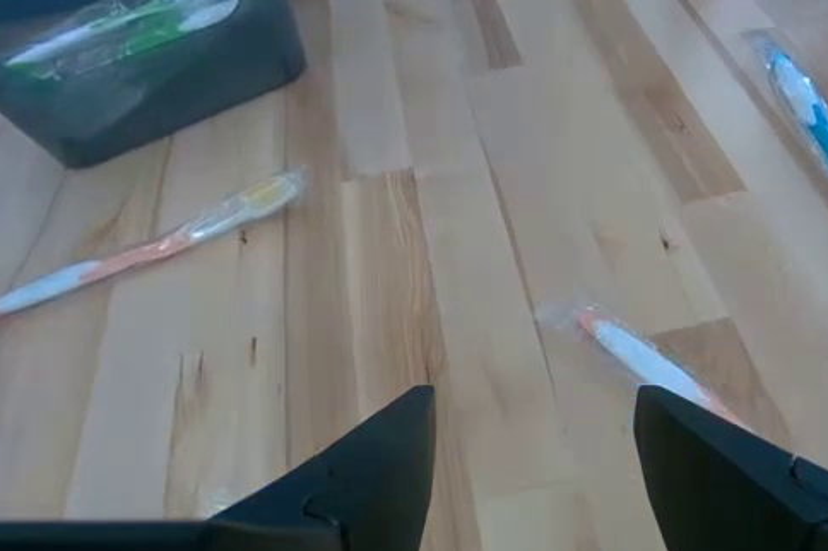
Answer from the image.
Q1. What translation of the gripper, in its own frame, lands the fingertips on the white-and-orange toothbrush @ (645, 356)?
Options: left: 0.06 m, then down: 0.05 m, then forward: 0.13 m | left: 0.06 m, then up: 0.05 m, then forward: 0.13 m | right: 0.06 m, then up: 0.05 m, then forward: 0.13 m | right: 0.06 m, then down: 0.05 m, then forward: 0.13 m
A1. right: 0.06 m, then down: 0.05 m, then forward: 0.13 m

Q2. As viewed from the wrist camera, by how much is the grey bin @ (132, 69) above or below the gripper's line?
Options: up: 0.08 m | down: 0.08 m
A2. up: 0.08 m

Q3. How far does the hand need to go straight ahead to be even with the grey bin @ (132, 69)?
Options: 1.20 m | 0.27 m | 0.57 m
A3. 0.27 m

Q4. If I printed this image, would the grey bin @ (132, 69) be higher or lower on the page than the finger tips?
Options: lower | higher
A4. higher

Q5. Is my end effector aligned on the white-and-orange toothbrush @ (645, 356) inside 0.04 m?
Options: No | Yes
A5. No

